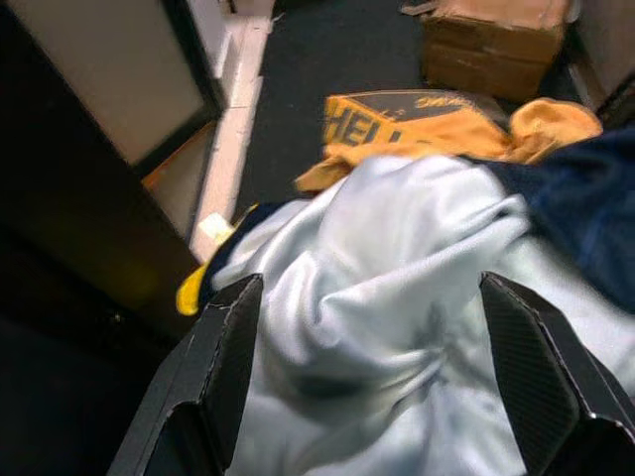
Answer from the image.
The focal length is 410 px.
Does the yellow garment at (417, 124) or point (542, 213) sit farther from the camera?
The yellow garment at (417, 124).
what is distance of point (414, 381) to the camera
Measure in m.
Approx. 0.155 meters.
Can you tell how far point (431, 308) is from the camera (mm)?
Approx. 155 millimeters.
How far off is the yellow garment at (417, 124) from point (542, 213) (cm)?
Approx. 14.0 centimeters.
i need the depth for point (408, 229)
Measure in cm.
Approx. 16.1 centimeters.
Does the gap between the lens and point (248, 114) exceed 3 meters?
No.
